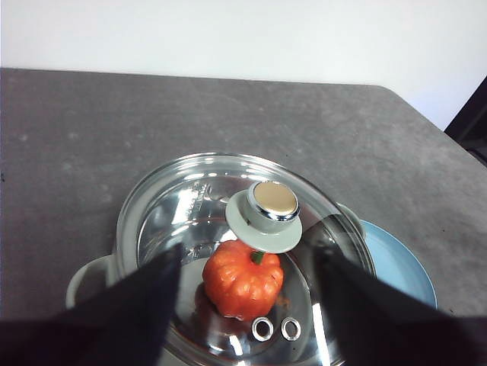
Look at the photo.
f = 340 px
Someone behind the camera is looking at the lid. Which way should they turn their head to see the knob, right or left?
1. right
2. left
1.
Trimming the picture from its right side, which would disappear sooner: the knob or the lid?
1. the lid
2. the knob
2.
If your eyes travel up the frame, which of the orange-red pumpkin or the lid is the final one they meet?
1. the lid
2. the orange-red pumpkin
1.
